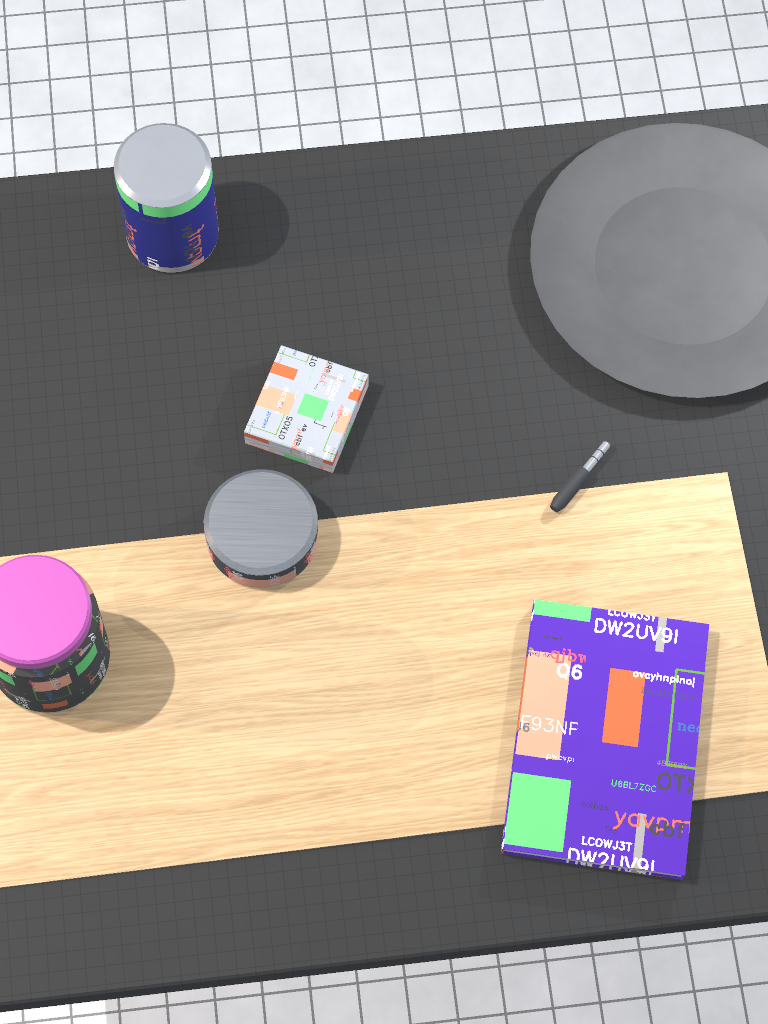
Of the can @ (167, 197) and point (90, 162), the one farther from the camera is point (90, 162).
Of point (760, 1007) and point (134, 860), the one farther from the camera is point (760, 1007).
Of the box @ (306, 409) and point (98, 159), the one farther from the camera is point (98, 159).
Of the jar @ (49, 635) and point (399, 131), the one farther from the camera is point (399, 131).
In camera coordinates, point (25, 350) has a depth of 1.76 m.
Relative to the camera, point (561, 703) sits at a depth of 1.64 m.
